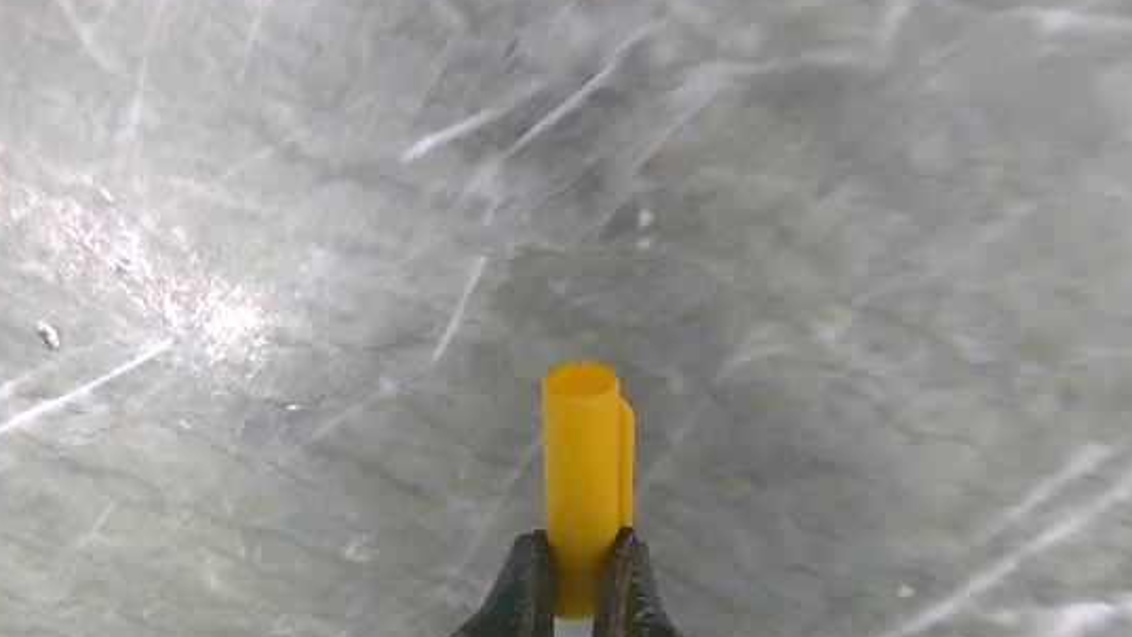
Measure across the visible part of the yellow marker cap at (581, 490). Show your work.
Physical size: about 1.3 cm
Edge pixels: (544, 490), (633, 490)
Size in pixels = 633 - 544 = 89 px
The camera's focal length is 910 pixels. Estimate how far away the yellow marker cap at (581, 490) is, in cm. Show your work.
Distance = focal length * physical size / size in pixels = 910 * 1.3 / 89 = 13.3 cm
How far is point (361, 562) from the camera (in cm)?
17.0
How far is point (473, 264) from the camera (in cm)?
15.1
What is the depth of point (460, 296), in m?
0.15
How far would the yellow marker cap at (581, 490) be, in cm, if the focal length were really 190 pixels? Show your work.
Distance = focal length * physical size / size in pixels = 190 * 1.3 / 89 = 2.8 cm
